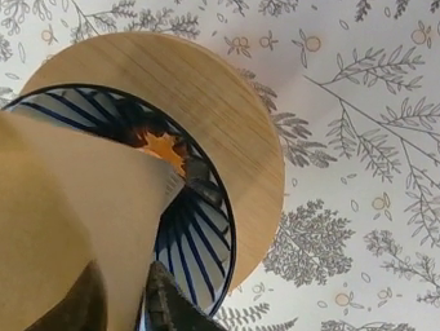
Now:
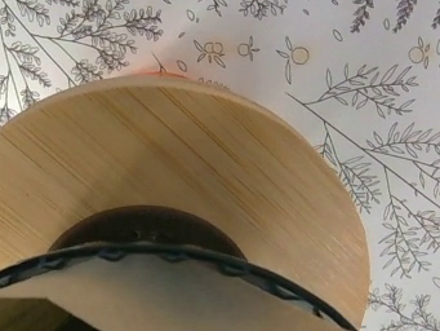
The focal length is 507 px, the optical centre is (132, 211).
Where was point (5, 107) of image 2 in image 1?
hidden
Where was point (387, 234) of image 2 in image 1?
[412, 203]
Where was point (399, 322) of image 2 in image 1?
[435, 293]
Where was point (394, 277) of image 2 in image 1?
[424, 246]
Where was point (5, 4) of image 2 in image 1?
[86, 20]
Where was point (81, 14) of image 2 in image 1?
[139, 23]
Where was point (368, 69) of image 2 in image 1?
[375, 51]
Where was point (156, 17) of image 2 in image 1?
[194, 21]
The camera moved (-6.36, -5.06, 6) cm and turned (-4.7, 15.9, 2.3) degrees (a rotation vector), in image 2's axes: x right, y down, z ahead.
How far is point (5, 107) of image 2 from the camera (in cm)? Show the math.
In image 1: hidden, so can't triangulate
Estimated depth ≈ 26.1 cm
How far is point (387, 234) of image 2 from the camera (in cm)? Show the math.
In image 1: (412, 203)
Lens distortion: small
Without the rotation = (412, 203) rotated by (4.7, -15.9, -2.3) degrees = (249, 156)
Parallax in x = 249 − 387 = -138 px
Pixels from centre = 249 − 132 = 117 px
Depth = (focal length × move right − pixels from centre × move ahead) ÷ parallax = (507 × (-6.36) − 117 × 6) ÷ (-138) = (-3224.52 − 702) ÷ (-138) = -3926.52 ÷ (-138) = 28.5 cm
